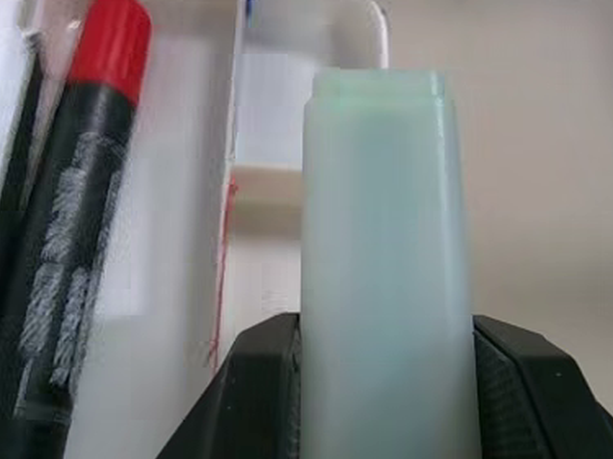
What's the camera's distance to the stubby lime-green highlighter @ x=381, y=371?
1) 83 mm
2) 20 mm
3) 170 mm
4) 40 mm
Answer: 1) 83 mm
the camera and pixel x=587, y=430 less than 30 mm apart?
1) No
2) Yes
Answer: 1) No
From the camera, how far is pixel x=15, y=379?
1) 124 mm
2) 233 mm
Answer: 1) 124 mm
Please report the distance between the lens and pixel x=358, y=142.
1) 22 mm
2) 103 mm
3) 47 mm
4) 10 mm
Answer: 2) 103 mm
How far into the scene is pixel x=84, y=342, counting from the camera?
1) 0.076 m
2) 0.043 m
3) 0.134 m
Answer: 3) 0.134 m
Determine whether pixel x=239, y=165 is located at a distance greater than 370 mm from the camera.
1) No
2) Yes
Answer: 1) No
